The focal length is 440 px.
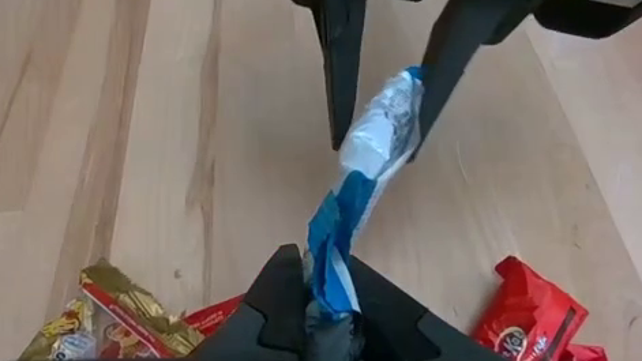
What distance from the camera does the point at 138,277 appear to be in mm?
190

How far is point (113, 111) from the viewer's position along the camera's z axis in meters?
0.237

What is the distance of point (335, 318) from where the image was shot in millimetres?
78

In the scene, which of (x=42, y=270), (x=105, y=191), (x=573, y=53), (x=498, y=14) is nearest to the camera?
(x=498, y=14)

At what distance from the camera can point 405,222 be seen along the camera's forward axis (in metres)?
0.209

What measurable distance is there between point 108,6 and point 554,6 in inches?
10.11

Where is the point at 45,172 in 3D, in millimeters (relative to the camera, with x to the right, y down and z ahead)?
(-142, -4, 215)

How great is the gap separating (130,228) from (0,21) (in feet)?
0.617

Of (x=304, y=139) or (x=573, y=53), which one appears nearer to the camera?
(x=304, y=139)

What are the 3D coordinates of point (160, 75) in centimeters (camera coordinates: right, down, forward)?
(-9.4, -6.1, 25.2)

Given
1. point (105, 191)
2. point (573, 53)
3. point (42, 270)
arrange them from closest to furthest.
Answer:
point (42, 270)
point (105, 191)
point (573, 53)

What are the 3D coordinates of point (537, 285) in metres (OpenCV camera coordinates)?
(0.085, 0.042, 0.180)

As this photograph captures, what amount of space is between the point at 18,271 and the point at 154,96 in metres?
0.114

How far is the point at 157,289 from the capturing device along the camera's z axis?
18.7cm

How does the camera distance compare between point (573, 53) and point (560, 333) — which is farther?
point (573, 53)

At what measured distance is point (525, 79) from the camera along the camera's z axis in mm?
258

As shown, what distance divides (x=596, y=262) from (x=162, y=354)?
18.7 centimetres

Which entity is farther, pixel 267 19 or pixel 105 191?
pixel 267 19

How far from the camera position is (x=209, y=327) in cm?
16.4

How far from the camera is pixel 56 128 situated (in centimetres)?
23.0

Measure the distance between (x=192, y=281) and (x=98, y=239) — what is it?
0.168 ft

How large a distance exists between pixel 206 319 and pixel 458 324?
10.3 centimetres

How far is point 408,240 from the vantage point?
20.4cm
